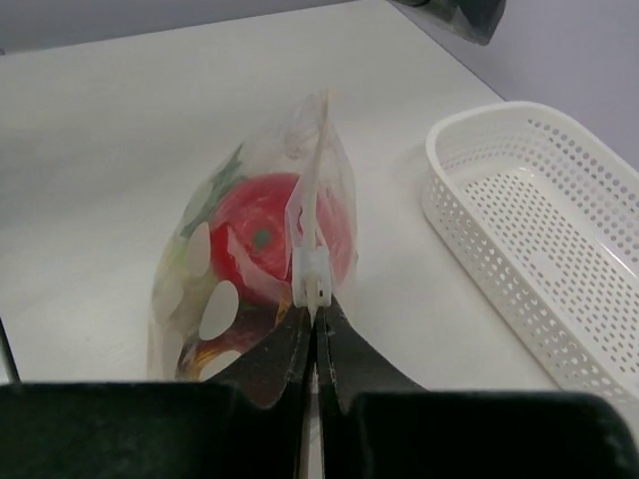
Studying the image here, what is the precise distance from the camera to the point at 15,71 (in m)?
0.535

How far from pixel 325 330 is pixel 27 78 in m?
0.593

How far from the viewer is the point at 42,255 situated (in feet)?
1.322

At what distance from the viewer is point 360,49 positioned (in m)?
0.699

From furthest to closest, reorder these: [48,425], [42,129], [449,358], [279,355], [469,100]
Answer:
1. [469,100]
2. [42,129]
3. [449,358]
4. [279,355]
5. [48,425]

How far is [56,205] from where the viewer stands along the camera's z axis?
1.431ft

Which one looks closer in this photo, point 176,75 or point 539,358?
point 539,358

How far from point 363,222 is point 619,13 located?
0.411 meters

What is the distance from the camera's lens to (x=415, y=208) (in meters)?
0.517

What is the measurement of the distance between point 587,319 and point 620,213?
14.1cm

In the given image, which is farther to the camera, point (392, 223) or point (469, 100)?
point (469, 100)

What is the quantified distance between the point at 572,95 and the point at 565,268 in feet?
0.889

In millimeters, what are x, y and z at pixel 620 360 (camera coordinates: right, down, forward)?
(303, 122, 437)

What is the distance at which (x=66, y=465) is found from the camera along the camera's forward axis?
0.100 ft

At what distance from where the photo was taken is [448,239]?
18.66 inches

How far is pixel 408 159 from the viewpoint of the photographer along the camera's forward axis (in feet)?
1.856

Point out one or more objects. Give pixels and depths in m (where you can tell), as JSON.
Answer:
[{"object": "bag", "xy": [247, 259], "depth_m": 0.220}, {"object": "red ball", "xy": [261, 231], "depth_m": 0.222}, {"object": "white slider", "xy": [311, 276]}]

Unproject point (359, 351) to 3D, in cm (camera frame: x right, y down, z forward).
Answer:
(0.9, 2.4, 9.4)
